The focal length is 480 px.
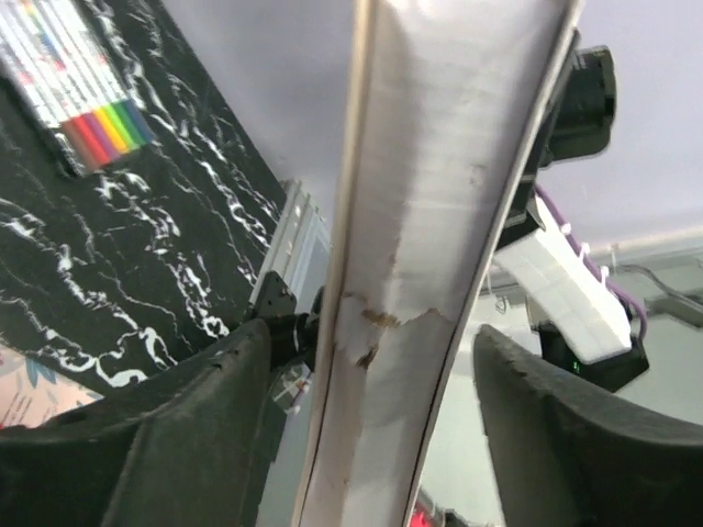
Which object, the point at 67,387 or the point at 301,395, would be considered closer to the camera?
the point at 67,387

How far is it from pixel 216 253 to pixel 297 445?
0.270 meters

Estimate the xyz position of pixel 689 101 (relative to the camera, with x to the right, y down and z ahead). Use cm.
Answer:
(43.3, -20.8, 58.1)

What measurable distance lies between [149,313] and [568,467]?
43.5cm

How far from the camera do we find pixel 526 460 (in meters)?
0.090

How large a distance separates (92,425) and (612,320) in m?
0.471

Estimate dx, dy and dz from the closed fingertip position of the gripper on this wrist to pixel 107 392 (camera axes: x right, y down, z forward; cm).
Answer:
(-20.2, 8.5, 24.0)

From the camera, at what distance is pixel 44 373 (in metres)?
0.325

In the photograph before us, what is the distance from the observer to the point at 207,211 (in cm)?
55.2

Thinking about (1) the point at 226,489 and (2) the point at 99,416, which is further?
(1) the point at 226,489

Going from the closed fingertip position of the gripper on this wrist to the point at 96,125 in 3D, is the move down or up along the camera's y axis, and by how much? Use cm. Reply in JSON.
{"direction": "up", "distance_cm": 13.7}

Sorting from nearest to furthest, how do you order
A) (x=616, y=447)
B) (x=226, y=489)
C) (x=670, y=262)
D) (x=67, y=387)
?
1. (x=616, y=447)
2. (x=226, y=489)
3. (x=67, y=387)
4. (x=670, y=262)

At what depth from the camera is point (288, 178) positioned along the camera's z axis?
74.5 centimetres

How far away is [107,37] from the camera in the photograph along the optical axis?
18.40 inches

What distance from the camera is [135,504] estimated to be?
0.067 meters

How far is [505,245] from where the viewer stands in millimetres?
400

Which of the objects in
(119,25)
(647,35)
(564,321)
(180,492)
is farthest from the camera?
(647,35)

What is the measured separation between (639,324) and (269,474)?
1.495 ft

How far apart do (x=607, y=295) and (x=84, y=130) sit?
495 millimetres

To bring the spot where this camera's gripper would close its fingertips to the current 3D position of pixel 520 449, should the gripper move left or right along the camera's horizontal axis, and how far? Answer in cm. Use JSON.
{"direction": "right", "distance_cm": 2.9}

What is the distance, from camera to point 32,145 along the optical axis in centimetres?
37.5

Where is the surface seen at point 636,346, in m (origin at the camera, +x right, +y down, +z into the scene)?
(0.282, 0.082, 0.450)

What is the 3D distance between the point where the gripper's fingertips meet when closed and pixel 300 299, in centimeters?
56.3

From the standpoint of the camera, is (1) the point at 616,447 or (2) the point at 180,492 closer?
(1) the point at 616,447

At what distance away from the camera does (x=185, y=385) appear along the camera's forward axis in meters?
0.090

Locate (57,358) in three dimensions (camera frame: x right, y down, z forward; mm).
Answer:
(-217, 70, 359)

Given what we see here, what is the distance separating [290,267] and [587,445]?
0.645m
